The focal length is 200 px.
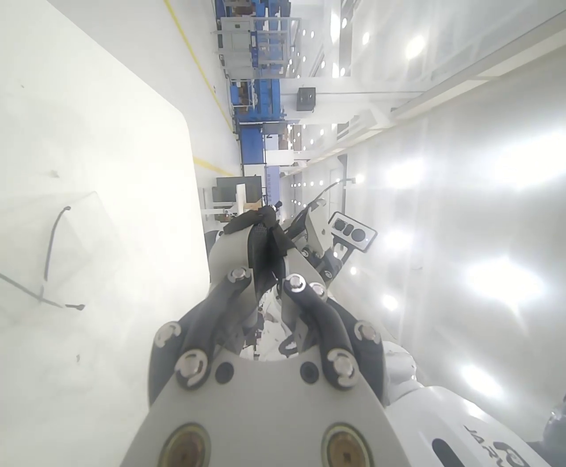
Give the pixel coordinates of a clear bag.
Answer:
[79,257]

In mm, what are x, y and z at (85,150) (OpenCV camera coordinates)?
(-242, -106, 256)

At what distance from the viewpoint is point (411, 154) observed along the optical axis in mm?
4394

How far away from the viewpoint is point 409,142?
445.1cm

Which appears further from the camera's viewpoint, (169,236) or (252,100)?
(252,100)

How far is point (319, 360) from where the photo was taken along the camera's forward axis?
2.50 inches

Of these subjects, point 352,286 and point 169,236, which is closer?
point 169,236

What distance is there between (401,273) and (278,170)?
4.629 m

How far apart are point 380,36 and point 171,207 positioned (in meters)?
6.552

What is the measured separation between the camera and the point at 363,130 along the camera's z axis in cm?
517.0

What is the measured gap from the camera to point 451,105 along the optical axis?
3.705 metres

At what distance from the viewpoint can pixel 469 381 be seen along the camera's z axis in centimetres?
337.5

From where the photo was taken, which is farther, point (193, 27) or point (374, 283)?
point (374, 283)

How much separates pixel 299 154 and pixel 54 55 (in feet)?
22.840

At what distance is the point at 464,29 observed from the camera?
3.304m

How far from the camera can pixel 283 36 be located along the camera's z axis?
14.644 feet

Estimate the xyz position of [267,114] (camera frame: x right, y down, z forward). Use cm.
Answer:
(-12.3, -322.1, 540.7)

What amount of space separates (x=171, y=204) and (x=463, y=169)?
484.3 centimetres
